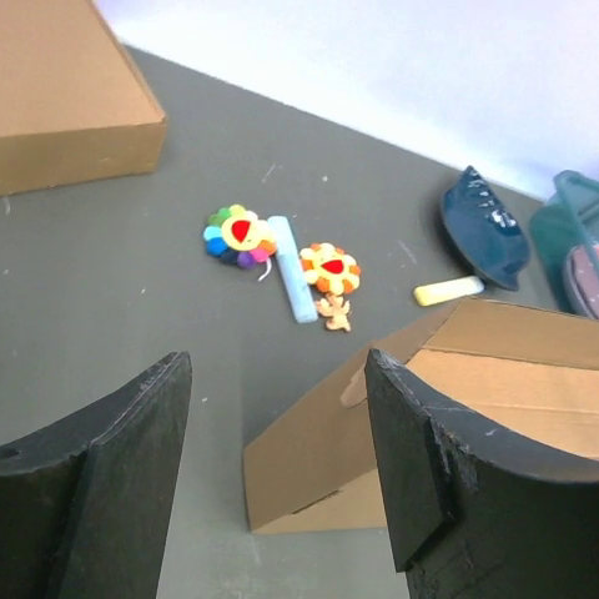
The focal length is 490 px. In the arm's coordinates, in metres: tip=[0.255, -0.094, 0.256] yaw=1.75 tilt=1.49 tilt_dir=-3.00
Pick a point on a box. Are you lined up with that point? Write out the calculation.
Box: at (564, 379)
Spot straight below the gripper: (120, 511)
Error right in the image ≈ 0.237 m
Error up in the image ≈ 0.071 m
Image right, in the arm's axes = (cos(yaw), sin(yaw)) = (cos(1.75), sin(1.75)) = (-0.178, 0.984)
Image up, in the arm's axes = (-sin(yaw), cos(yaw)) = (-0.984, -0.178)
Move = error right · image right + error up · image up = 0.237 · (-0.178, 0.984) + 0.071 · (-0.984, -0.178) = (-0.112, 0.221) m
Goal = tip + move = (0.255, -0.094) + (-0.112, 0.221) = (0.143, 0.127) m
Length of the move = √((-0.112)² + 0.221²) = 0.248 m
Lined up (within 0.02 m)? 0.248 ≥ 0.02, so no
